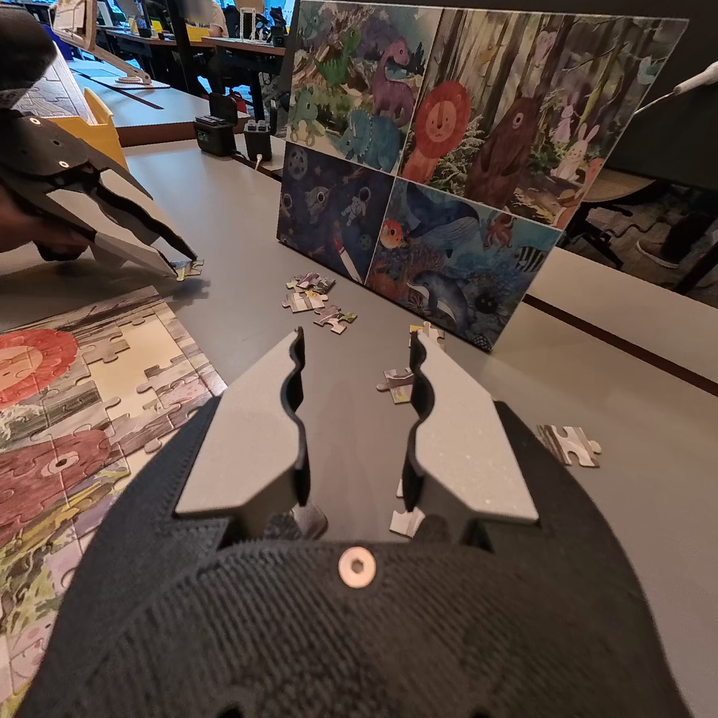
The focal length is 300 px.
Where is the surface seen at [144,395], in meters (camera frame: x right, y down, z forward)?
(-0.161, 0.028, 0.226)

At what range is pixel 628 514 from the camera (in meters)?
0.192

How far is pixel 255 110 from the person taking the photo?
269.1 cm

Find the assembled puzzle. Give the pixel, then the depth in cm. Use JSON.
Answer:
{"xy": [77, 388], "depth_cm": 22.5}

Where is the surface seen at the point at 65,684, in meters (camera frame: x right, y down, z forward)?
(-0.040, 0.045, 0.041)

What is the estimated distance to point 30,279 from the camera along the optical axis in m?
0.308

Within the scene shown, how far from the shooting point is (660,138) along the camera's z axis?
202mm

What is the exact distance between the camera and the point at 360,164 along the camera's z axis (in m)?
0.299

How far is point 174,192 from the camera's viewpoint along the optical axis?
1.589 ft

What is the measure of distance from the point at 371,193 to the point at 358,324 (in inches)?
5.16

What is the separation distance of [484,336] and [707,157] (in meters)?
0.175

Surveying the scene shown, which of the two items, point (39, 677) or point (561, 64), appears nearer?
point (39, 677)

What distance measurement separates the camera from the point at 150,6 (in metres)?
3.237

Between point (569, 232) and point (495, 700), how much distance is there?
91.40 inches

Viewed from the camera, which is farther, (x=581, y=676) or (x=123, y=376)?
(x=123, y=376)

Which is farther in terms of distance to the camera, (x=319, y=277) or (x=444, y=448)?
(x=319, y=277)

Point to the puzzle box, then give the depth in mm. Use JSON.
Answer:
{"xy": [447, 163], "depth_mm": 254}

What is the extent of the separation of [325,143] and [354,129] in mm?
38

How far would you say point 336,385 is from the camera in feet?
0.809
